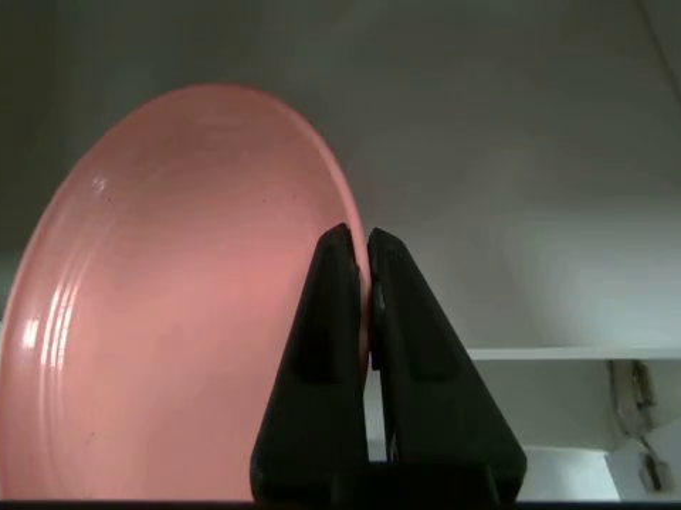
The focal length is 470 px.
### Would the spot at (x=27, y=434) be more than 14 in from the camera in this shot?
No

### I want to know how far the spot at (x=471, y=441) is from the camera.
That's 2.7 in.

### what depth is the plate at (x=173, y=296) at
6.4 in, roughly.

